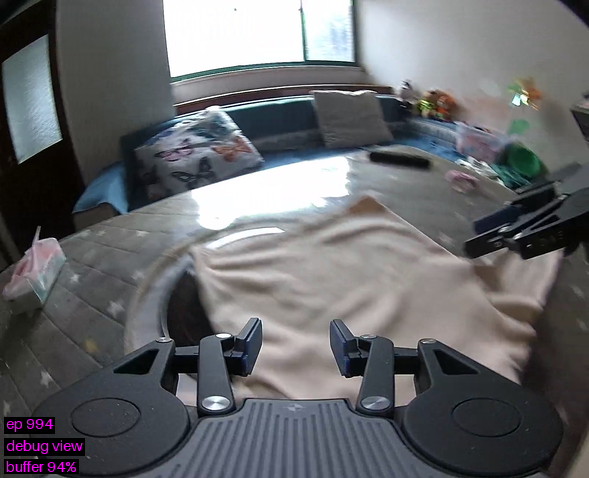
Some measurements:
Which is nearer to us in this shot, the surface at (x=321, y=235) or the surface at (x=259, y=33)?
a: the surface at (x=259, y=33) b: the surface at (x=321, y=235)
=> b: the surface at (x=321, y=235)
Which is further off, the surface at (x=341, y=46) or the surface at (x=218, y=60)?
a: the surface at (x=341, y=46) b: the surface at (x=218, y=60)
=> a: the surface at (x=341, y=46)
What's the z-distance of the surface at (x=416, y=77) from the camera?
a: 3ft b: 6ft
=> b: 6ft
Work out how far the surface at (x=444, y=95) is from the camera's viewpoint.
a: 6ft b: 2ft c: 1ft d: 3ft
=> a: 6ft
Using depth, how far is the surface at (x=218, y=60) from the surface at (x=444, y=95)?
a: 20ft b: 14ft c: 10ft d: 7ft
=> d: 7ft
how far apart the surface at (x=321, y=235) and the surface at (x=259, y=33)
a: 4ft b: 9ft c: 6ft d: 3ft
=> b: 9ft
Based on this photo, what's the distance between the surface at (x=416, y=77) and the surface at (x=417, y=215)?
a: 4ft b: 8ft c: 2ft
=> b: 8ft
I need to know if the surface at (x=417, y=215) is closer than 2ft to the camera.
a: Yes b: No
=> a: Yes
